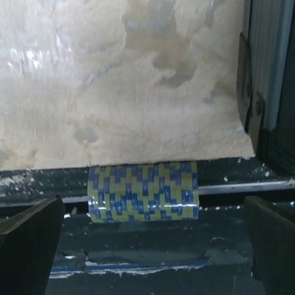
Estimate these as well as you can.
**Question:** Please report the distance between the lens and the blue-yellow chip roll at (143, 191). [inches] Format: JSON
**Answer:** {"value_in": 7.5}

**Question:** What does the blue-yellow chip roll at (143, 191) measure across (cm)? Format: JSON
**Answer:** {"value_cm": 3.5}

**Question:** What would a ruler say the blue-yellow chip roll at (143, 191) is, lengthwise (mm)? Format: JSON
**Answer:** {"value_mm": 66}

